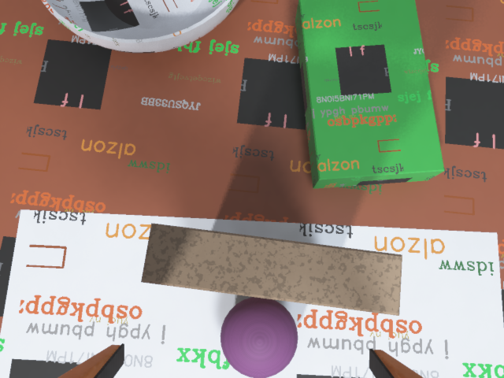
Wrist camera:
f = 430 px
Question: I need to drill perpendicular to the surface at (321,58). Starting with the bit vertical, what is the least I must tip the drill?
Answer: 0°

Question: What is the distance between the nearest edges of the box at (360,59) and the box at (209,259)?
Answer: 5.6 cm

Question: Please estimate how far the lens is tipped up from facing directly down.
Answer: 12°

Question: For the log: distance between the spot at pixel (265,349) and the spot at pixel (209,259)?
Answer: 12.2 cm

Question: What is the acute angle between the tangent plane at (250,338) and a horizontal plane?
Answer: 12°

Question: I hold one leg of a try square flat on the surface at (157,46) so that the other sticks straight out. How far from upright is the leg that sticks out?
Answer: 83°

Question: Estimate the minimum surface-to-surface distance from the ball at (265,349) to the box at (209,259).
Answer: 0.4 cm

